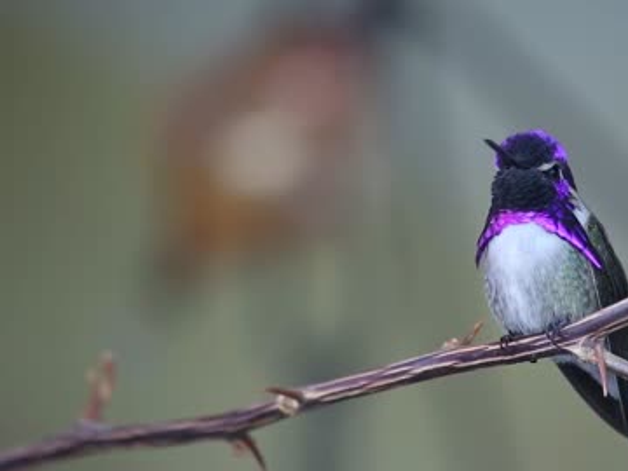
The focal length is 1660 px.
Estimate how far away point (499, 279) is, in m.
0.381
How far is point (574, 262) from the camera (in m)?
0.376
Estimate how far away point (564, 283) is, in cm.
38.0
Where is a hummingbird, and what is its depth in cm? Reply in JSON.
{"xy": [557, 273], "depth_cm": 38.4}
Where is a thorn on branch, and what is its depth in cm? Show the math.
Pixel: (100, 388)
Edges: (91, 423), (109, 351)
Apparent size = √((109 − 91)² + (423 − 351)²) = 74 px
Real size ≈ 1.5 cm
Depth = focal length × real size ÷ apparent size = 1660 × 1.5 ÷ 74 = 33.6 cm
